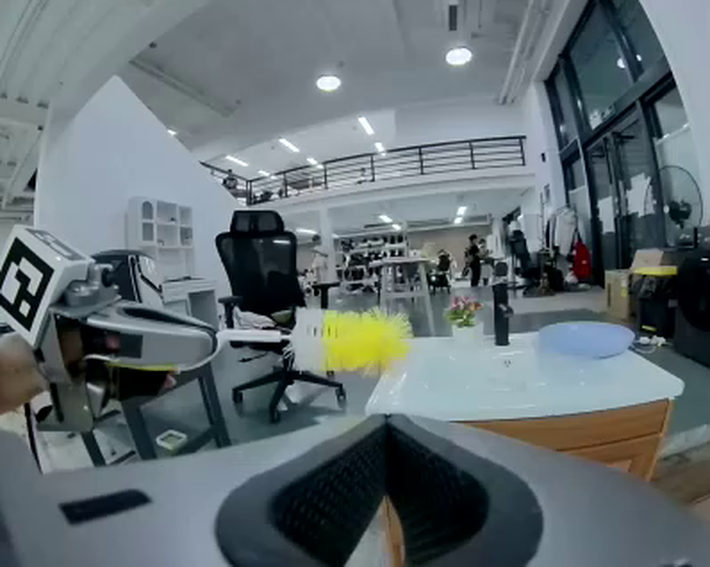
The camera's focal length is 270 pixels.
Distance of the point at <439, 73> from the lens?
The camera is 454.3 cm from the point at <439, 73>.
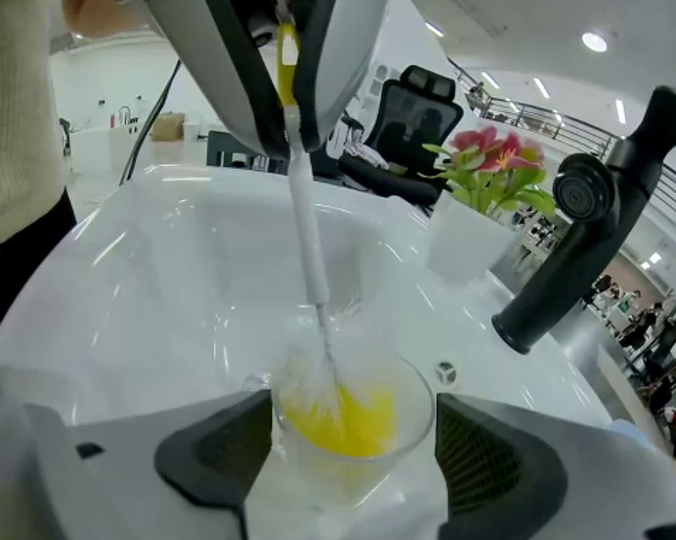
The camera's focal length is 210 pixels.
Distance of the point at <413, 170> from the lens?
The camera is 120.7 cm from the point at <413, 170>.
